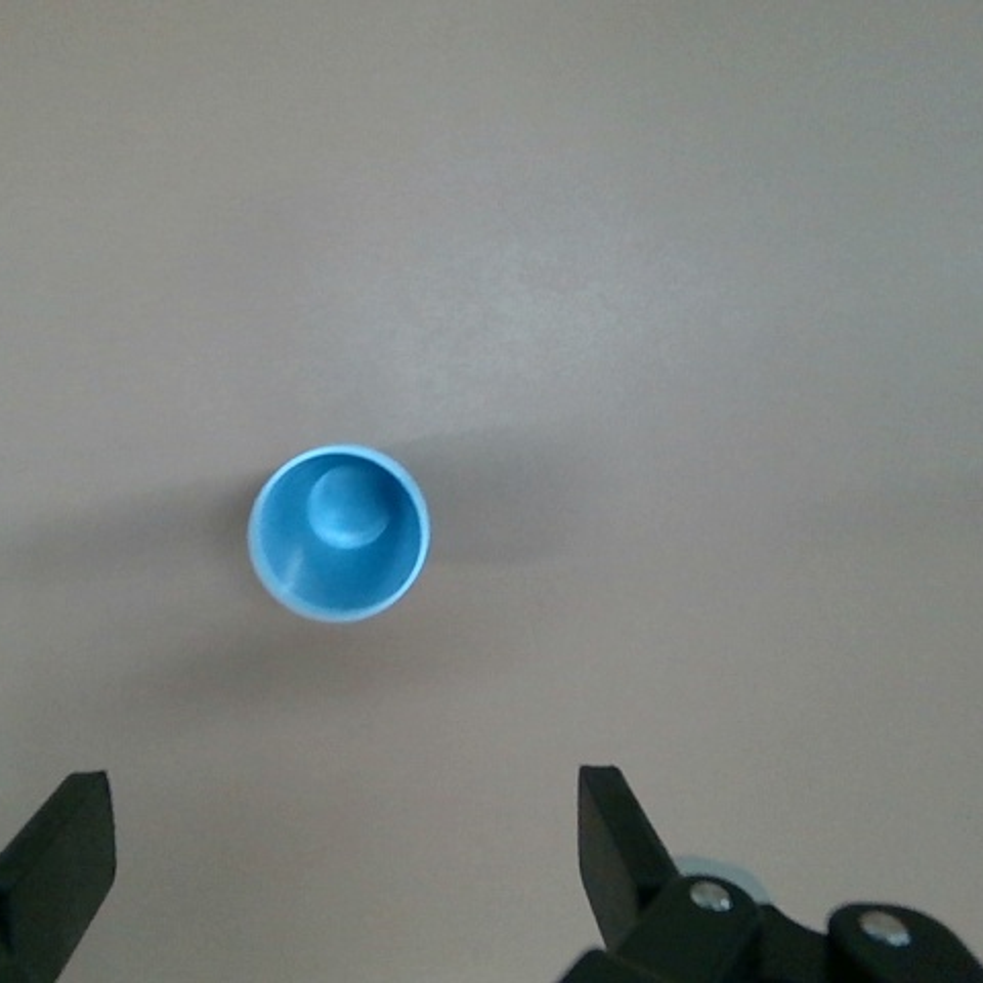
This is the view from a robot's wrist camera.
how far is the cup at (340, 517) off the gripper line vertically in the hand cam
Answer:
1.2 cm up.
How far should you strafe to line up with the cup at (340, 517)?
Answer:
2.0 cm to the left.
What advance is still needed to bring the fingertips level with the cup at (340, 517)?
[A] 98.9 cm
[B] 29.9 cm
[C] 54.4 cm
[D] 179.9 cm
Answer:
B
